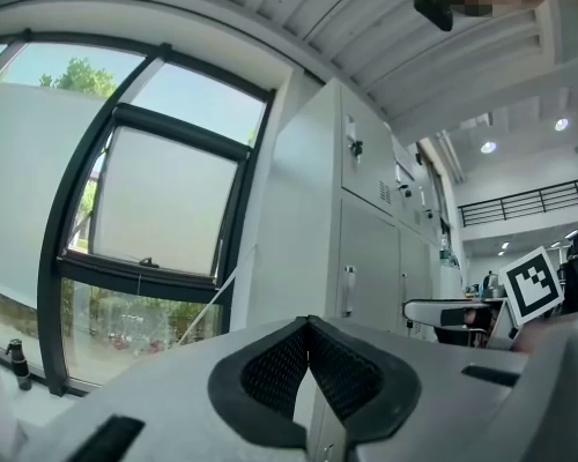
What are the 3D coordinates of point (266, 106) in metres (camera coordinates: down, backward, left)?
(-0.920, -1.135, 0.177)

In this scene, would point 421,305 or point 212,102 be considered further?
point 212,102

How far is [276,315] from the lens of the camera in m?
0.441

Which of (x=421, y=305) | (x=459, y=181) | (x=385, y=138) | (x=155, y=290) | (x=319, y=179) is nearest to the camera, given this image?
(x=421, y=305)

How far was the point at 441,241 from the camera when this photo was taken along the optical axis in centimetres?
84.4

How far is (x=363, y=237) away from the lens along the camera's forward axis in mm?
396

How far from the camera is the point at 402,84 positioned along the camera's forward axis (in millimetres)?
1145

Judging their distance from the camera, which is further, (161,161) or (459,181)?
(459,181)

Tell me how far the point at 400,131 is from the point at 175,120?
1.961m

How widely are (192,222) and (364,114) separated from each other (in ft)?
3.238

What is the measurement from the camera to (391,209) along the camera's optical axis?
0.501 metres

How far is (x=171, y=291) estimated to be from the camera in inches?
29.31

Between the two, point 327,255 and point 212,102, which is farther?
point 212,102

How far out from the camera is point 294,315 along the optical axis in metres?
0.378

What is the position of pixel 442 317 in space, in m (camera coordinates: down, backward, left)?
(0.102, -0.150, -0.178)

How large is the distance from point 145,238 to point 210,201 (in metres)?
0.426

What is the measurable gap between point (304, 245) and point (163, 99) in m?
1.326

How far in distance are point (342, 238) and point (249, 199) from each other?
0.708m

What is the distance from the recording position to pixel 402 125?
1.444 metres

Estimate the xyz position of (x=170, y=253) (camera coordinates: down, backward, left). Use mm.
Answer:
(124, -870, 655)

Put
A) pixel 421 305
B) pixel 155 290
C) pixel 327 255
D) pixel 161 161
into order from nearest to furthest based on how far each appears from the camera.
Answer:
1. pixel 421 305
2. pixel 327 255
3. pixel 155 290
4. pixel 161 161

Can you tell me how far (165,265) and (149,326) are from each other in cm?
35.7

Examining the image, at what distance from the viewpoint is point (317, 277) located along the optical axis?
0.342m
